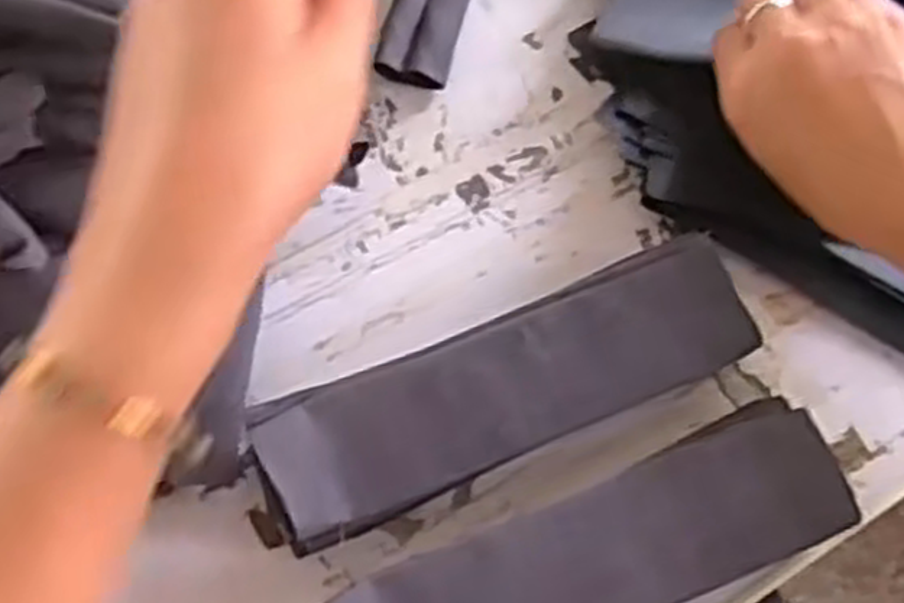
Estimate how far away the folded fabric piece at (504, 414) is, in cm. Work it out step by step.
Endpoints: (267, 492), (734, 285)
Real size ≈ 19.1 cm
Apparent size = sqrt((734 - 267)^2 + (492 - 285)^2) = 511 px
Focal length ≈ 1090 px
Distance from the camera = focal length * real size / apparent size = 1090 * 19.1 / 511 = 40.7 cm
